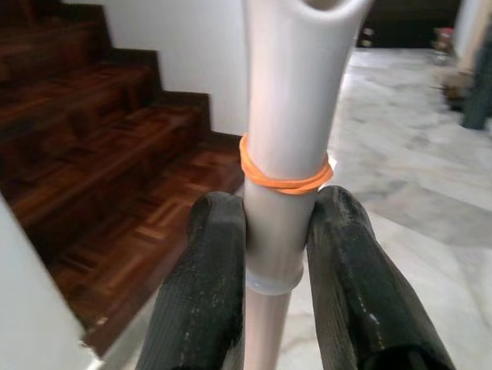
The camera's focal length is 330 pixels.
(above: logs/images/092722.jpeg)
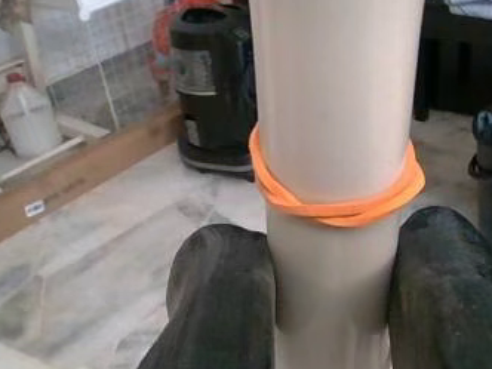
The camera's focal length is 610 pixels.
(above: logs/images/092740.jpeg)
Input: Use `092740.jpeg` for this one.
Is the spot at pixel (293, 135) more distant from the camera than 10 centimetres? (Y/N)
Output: N.
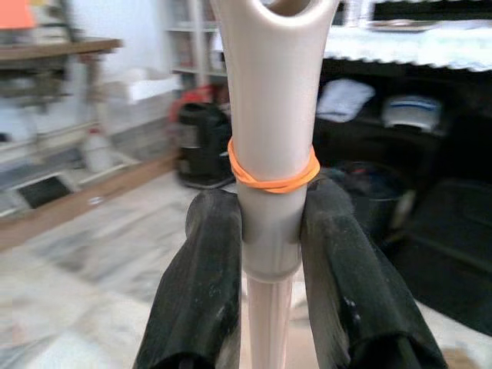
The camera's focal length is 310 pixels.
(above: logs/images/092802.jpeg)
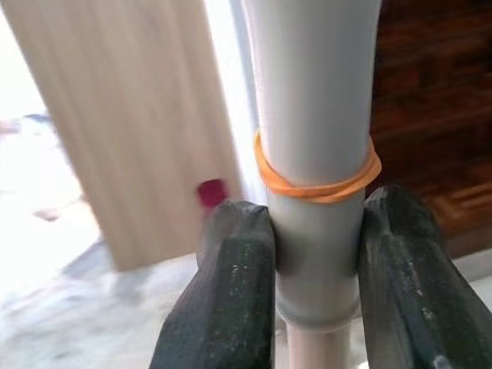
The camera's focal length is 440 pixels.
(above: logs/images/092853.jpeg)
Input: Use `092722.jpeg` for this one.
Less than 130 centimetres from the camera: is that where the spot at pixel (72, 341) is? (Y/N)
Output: Y.
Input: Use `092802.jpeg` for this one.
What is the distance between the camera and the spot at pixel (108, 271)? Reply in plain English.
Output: Roughly 111.2 centimetres from the viewpoint.
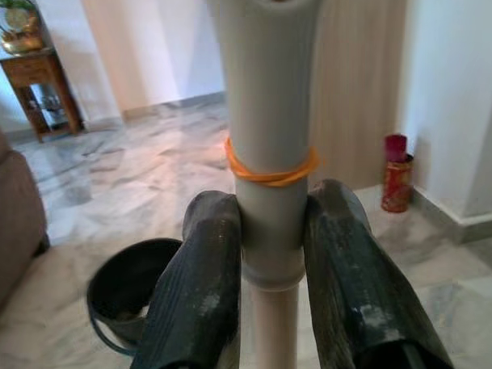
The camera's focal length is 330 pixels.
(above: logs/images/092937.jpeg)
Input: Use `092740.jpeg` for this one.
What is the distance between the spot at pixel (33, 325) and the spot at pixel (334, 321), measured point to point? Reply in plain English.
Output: Somewhere around 124.6 centimetres.
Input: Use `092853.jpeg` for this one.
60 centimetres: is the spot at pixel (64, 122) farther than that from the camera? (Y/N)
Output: Y.
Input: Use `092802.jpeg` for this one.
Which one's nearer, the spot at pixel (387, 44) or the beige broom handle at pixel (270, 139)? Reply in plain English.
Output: The beige broom handle at pixel (270, 139).
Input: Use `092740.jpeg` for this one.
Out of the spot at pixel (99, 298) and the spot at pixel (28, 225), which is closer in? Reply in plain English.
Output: The nearer one is the spot at pixel (99, 298).
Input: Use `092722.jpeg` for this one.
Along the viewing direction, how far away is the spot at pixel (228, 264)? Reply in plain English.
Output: Approximately 6.7 centimetres.
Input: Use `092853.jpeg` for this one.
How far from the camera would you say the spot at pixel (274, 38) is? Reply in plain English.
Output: I'd estimate 6.6 centimetres.
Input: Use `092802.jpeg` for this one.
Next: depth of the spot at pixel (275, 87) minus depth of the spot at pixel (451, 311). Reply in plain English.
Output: About -84.4 centimetres.
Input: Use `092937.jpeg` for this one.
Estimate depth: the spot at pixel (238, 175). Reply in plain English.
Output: It's about 8.3 centimetres away.
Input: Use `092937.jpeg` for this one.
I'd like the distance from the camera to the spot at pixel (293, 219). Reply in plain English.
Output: 8.8 centimetres or so.
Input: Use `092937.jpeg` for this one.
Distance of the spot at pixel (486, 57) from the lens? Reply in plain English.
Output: I'd say 86.7 centimetres.
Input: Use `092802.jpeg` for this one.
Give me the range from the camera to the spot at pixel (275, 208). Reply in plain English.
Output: 8.4 centimetres or so.
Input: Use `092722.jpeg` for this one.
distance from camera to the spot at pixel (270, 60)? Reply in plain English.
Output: Looks like 6.5 centimetres.
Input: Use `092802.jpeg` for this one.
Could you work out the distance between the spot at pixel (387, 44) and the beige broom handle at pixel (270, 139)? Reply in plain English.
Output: ~119.9 centimetres
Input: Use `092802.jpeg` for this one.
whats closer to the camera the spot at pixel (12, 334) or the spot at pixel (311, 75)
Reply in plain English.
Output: The spot at pixel (311, 75) is nearer the lens.
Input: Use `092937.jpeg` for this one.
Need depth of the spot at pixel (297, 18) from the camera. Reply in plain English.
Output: Its depth is about 6.1 centimetres.
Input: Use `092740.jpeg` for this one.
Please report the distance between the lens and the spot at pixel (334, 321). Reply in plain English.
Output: Around 9.1 centimetres.
